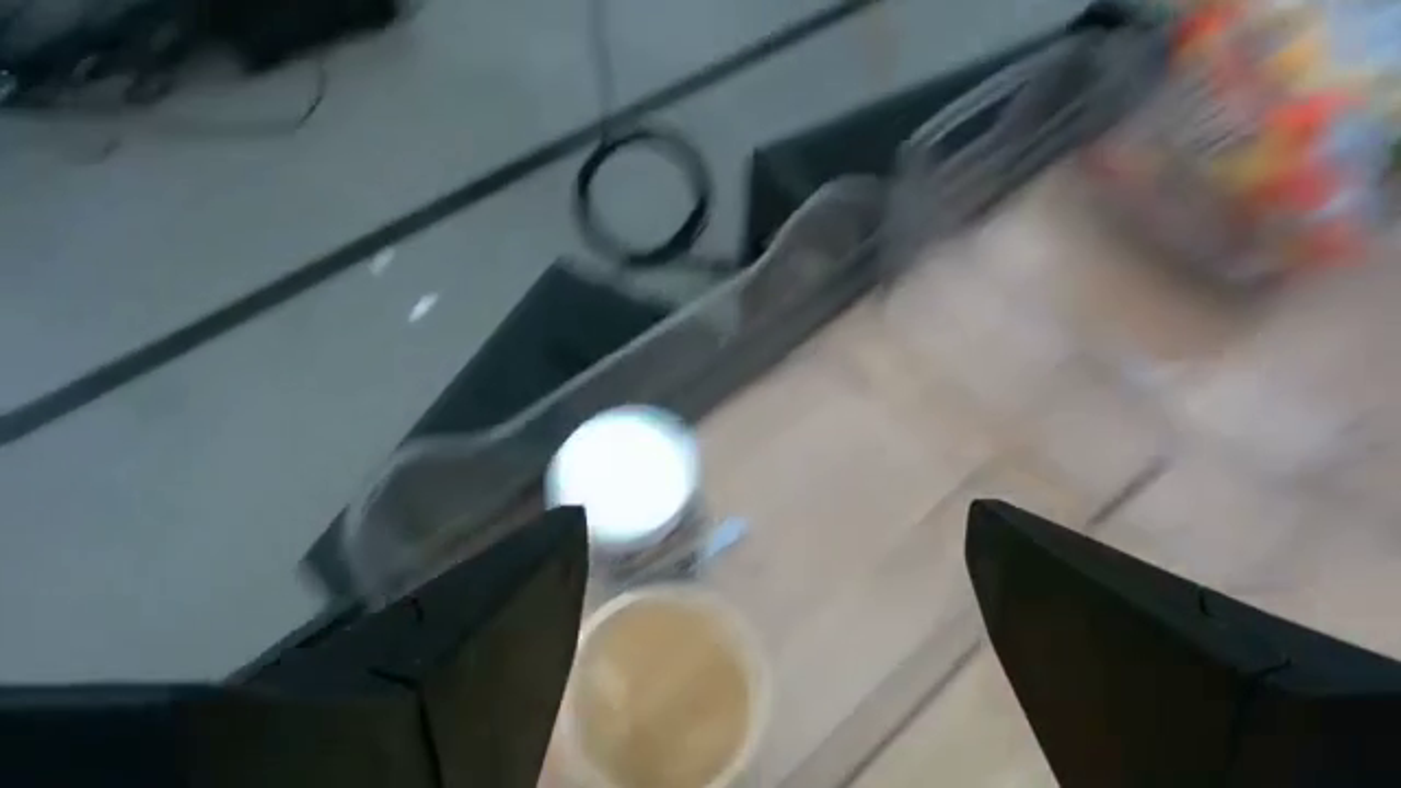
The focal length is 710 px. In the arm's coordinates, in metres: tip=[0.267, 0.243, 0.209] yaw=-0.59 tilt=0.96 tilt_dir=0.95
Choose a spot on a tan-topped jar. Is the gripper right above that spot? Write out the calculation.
Tan-topped jar: pixel (657, 684)
Spot straight below the gripper: (728, 687)
Offset right in the picture ≈ -0.020 m
Offset up in the picture ≈ 0.002 m
Picture right, in the arm's axes = (cos(yaw), sin(yaw)) = (cos(-0.59), sin(-0.59)) = (0.831, -0.556)
Picture up, in the arm's axes = (-sin(yaw), cos(yaw)) = (0.556, 0.831)
Move = offset right × picture right + offset up × picture up = -0.020 × (0.831, -0.556) + 0.002 × (0.556, 0.831) = (-0.016, 0.013) m
Goal = tip + move = (0.267, 0.243) + (-0.016, 0.013) = (0.251, 0.256) m
Distance to move = √((-0.016)² + 0.013²) = 0.021 m
Lined up (within 0.02 m)? 0.021 ≥ 0.02, so no
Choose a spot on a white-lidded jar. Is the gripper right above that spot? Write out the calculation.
White-lidded jar: pixel (624, 471)
Spot straight below the gripper: (728, 687)
Offset right in the picture ≈ -0.033 m
Offset up in the picture ≈ 0.065 m
Picture right, in the arm's axes = (cos(yaw), sin(yaw)) = (cos(-0.59), sin(-0.59)) = (0.831, -0.556)
Picture up, in the arm's axes = (-sin(yaw), cos(yaw)) = (0.556, 0.831)
Move = offset right × picture right + offset up × picture up = -0.033 × (0.831, -0.556) + 0.065 × (0.556, 0.831) = (0.009, 0.072) m
Goal = tip + move = (0.267, 0.243) + (0.009, 0.072) = (0.276, 0.315) m
Distance to move = √(0.009² + 0.072²) = 0.073 m
Lined up (within 0.02 m)? 0.073 ≥ 0.02, so no
